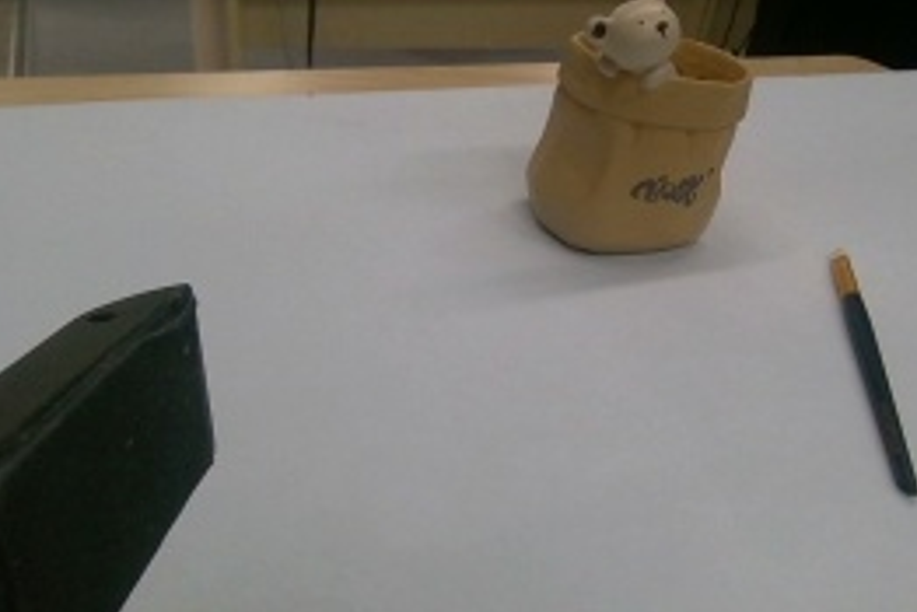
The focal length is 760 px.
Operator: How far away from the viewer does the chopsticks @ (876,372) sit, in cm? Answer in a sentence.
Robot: Along the camera's viewing axis, the chopsticks @ (876,372) is 27.1 centimeters out.
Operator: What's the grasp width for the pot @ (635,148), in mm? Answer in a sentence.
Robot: To fit around the pot @ (635,148), the fingers should spread 72 millimeters.
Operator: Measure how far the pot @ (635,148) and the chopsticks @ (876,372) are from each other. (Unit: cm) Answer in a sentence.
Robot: The pot @ (635,148) and the chopsticks @ (876,372) sit about 12.0 centimeters from each other.
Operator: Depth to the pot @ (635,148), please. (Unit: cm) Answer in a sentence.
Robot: The range from the camera to the pot @ (635,148) is 29.4 centimeters.
